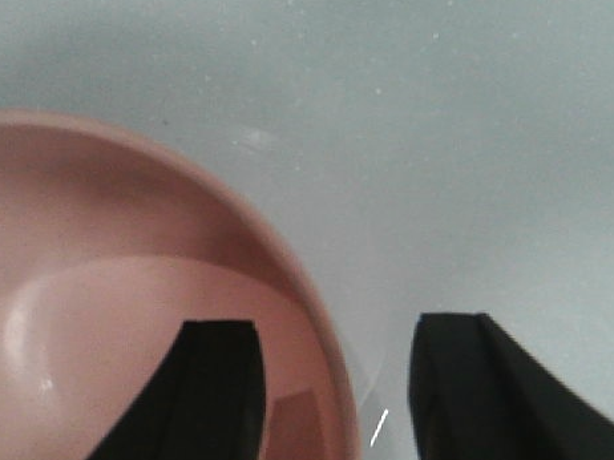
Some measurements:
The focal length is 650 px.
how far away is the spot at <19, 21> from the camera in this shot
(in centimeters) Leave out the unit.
18.9
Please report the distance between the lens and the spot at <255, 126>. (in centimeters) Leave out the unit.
18.0
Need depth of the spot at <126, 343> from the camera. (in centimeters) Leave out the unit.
16.8
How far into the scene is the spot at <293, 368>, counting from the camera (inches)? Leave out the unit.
6.5
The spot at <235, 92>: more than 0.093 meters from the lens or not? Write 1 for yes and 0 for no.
1
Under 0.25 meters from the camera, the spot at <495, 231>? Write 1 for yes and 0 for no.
1
